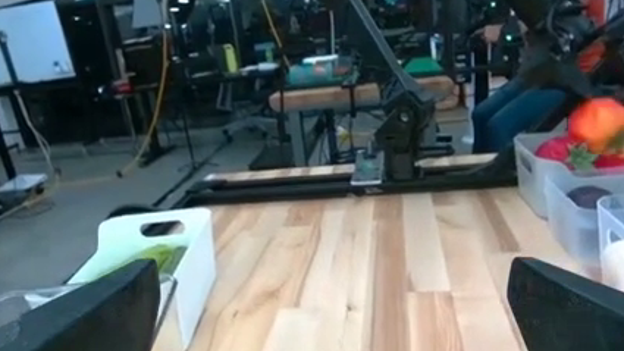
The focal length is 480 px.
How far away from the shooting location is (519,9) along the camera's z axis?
2.063 feet

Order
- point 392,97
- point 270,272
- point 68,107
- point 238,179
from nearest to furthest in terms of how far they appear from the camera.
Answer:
point 270,272, point 392,97, point 238,179, point 68,107

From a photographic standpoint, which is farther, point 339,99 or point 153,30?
point 153,30

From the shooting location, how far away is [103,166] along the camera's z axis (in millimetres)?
4790

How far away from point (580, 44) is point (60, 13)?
4447 millimetres

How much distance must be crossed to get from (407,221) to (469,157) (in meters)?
0.27

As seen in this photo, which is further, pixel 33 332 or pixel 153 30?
pixel 153 30

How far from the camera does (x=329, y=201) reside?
0.78 meters

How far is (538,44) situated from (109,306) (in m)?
0.65

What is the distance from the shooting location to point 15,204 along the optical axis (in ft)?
12.94

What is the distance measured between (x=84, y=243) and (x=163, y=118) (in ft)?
5.80

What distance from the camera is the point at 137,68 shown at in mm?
4003

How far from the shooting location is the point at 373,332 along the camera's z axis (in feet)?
1.43

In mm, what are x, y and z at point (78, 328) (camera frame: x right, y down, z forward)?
(-37, 24, 72)

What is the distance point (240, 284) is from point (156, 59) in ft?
12.51

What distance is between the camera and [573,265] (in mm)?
507

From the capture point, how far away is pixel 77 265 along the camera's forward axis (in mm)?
2697

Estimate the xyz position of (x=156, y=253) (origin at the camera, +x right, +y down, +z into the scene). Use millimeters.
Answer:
(-186, 93, 554)

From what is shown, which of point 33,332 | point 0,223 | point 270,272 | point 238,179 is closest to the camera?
point 33,332

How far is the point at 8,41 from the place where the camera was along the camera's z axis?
12.925 feet

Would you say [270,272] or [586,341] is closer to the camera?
[586,341]

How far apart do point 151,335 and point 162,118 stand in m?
4.64

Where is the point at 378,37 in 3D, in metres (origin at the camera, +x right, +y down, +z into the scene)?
(0.099, -0.208, 0.738)
